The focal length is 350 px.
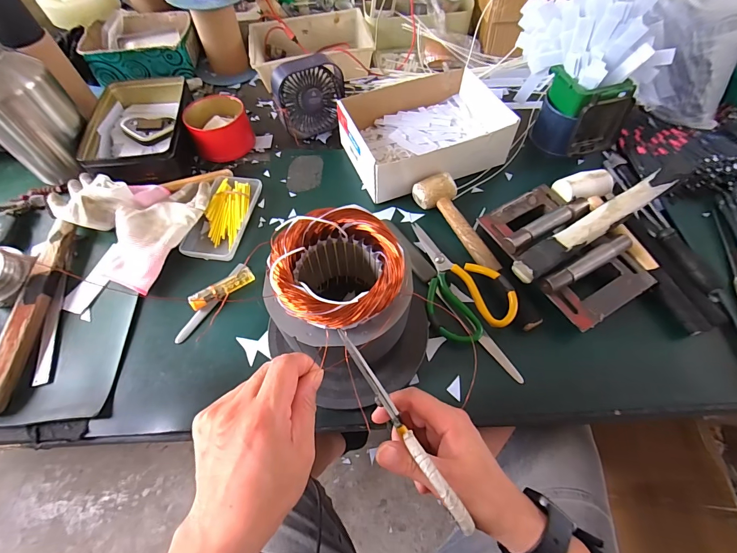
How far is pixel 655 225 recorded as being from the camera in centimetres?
50.1

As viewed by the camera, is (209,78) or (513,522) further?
(209,78)

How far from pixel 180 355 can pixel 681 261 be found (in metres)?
0.670

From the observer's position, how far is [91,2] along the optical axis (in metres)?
0.751

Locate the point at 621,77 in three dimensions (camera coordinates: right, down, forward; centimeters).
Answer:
(35.5, -27.8, 48.6)

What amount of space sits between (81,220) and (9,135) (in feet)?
0.588

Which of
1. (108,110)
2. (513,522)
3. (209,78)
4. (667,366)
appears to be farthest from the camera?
(209,78)

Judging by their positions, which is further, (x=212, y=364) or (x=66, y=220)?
(x=66, y=220)

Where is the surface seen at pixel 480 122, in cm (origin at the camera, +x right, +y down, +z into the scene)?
(19.5, -26.8, 60.4)

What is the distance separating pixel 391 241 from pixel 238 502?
235mm

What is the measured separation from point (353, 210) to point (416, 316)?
17.0 cm

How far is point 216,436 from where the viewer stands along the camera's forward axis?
0.751ft

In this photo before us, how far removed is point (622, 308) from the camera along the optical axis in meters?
0.447

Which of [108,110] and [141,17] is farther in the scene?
[141,17]

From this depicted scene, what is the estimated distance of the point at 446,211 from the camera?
508 millimetres

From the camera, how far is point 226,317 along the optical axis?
1.518 feet

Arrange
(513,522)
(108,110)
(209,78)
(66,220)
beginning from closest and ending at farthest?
(513,522) → (66,220) → (108,110) → (209,78)

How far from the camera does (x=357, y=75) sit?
2.407ft

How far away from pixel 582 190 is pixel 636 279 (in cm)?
14.3

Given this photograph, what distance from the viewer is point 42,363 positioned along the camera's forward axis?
433mm

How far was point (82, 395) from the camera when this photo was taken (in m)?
0.405

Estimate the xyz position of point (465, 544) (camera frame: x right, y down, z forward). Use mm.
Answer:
(135, 372, 482)

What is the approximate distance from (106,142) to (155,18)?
0.387 meters
